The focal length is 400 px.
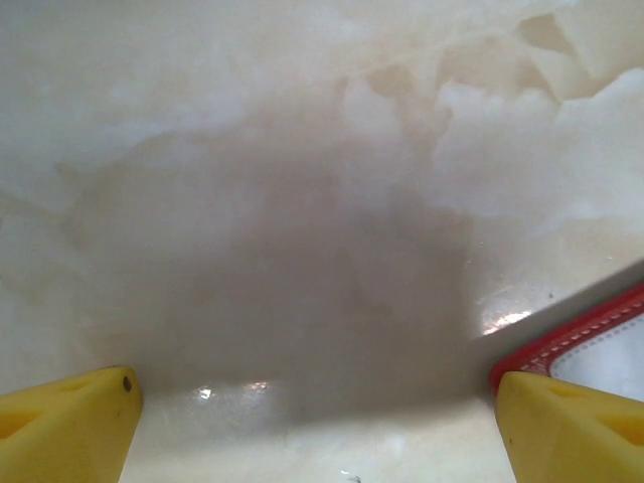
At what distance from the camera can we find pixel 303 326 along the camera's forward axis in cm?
9.6

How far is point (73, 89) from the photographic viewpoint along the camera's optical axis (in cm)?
8.2

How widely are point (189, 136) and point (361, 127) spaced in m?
0.038

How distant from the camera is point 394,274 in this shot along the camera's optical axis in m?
0.096

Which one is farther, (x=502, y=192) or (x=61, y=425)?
(x=502, y=192)

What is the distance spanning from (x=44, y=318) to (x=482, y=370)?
108 millimetres

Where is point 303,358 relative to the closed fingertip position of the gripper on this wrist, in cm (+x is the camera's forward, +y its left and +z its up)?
(0.4, 0.4, 0.6)

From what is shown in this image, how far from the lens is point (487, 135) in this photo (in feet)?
0.303

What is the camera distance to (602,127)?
3.73 inches

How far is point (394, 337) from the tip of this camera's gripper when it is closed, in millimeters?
23

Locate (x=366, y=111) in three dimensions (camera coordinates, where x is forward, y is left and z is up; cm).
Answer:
(8.8, -1.1, 3.0)

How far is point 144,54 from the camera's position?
82 mm

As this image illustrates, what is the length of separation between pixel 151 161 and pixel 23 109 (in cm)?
2.7

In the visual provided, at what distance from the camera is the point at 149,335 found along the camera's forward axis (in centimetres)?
9.3

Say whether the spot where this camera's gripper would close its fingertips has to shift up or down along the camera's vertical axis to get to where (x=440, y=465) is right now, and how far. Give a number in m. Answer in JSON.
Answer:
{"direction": "down", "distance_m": 0.026}

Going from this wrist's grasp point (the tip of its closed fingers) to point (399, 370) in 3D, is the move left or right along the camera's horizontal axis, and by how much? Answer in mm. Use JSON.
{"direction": "right", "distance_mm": 21}

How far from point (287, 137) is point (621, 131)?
0.081 metres

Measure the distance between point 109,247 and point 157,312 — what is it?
18mm

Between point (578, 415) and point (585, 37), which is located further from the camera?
point (585, 37)

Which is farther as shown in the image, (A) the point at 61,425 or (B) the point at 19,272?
(B) the point at 19,272

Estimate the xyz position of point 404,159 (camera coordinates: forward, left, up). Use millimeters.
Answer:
(91, -20, 20)

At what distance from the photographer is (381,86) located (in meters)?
0.088

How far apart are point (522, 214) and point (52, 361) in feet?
0.387

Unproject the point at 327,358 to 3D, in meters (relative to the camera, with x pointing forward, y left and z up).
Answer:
(0.099, -0.003, -0.028)

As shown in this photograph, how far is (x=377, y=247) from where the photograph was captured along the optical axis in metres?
0.095
